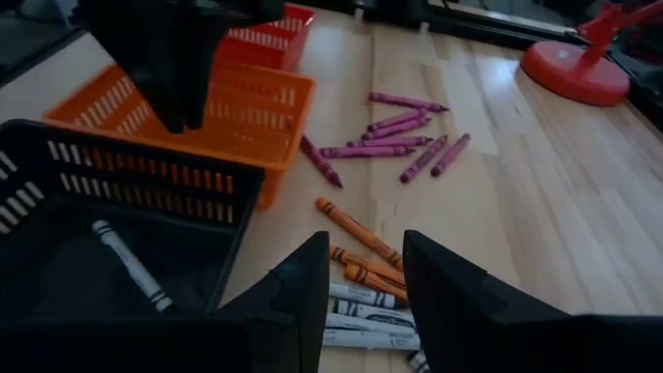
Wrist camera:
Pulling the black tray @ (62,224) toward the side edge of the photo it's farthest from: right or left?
right
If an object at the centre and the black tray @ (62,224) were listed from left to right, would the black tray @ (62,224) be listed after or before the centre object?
before
